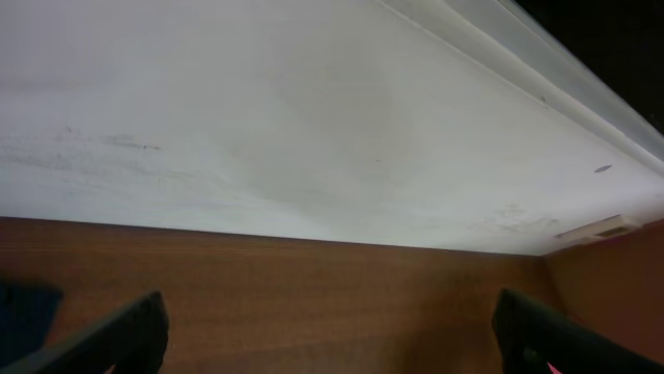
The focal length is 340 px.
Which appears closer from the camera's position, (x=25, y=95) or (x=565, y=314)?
(x=25, y=95)

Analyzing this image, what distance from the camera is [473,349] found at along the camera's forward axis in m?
0.640

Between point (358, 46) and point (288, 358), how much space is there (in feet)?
1.271

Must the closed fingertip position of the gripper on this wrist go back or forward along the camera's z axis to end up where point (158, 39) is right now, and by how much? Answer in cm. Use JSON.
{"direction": "forward", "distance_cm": 9.0}

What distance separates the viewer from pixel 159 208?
365 mm

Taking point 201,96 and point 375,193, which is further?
point 375,193

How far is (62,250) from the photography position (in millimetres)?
349

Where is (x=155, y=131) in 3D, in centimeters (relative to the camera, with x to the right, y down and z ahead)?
(-13.4, -4.3, 25.3)

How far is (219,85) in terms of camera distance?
0.222 meters

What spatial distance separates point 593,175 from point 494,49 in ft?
1.160

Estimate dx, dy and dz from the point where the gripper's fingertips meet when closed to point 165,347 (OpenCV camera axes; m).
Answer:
(-0.046, 0.011, -0.002)

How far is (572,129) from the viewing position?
1.122 ft

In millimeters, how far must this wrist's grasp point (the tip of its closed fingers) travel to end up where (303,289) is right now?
413

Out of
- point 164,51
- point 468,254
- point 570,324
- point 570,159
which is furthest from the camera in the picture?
point 468,254

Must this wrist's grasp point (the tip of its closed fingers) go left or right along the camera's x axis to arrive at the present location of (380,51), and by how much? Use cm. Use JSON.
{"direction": "right", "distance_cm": 3.2}

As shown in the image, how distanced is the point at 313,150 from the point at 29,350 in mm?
302

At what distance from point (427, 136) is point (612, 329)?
91.6cm

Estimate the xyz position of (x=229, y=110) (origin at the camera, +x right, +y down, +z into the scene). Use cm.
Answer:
(-7.5, -5.6, 24.5)

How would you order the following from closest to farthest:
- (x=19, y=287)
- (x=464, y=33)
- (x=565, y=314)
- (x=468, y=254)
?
1. (x=464, y=33)
2. (x=19, y=287)
3. (x=468, y=254)
4. (x=565, y=314)

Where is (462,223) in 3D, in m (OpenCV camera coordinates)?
(0.223, 0.062, 0.577)

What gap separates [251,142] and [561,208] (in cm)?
56.4

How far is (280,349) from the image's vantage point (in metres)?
0.432

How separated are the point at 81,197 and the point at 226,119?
0.615 ft

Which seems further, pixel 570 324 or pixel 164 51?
pixel 164 51

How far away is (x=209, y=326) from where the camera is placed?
15.60 inches

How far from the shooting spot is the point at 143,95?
22.0 cm

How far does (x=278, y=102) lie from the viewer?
0.245 meters
